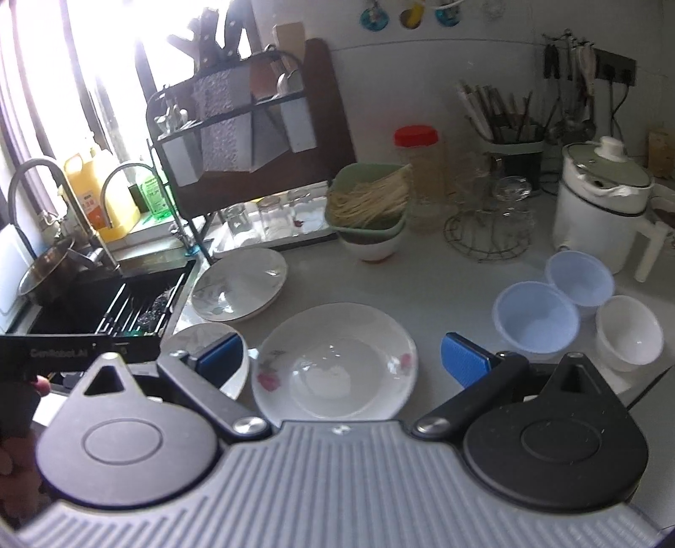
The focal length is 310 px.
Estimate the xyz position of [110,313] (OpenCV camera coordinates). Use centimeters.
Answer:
(-57.1, 14.1, 61.1)

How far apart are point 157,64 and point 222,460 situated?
0.90 meters

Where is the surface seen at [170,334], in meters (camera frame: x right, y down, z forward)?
(-0.311, 0.140, 0.496)

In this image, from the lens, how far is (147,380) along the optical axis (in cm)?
7.4

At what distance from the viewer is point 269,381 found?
0.37 metres

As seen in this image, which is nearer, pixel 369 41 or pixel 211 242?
pixel 369 41

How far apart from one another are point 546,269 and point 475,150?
1.045 ft

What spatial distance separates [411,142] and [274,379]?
49.1 centimetres

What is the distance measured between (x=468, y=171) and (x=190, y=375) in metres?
0.55

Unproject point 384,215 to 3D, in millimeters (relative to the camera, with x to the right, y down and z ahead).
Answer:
(67, -63, 476)

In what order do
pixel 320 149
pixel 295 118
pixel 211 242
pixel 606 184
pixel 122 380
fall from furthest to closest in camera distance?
pixel 211 242 → pixel 320 149 → pixel 295 118 → pixel 606 184 → pixel 122 380

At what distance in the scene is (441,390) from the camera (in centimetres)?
34.0

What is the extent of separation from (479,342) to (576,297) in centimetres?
19.2

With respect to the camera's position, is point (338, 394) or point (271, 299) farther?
point (271, 299)

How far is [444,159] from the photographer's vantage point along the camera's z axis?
560 millimetres

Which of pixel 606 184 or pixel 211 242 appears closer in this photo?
pixel 606 184

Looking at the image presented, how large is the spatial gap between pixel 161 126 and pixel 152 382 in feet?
1.75

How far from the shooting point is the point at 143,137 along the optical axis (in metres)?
0.75

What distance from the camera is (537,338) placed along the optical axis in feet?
1.17

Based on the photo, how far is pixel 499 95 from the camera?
0.53 meters

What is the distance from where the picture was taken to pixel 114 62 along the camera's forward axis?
1.913ft

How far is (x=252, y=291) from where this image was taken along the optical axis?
542 millimetres

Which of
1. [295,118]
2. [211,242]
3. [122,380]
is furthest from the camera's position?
[211,242]
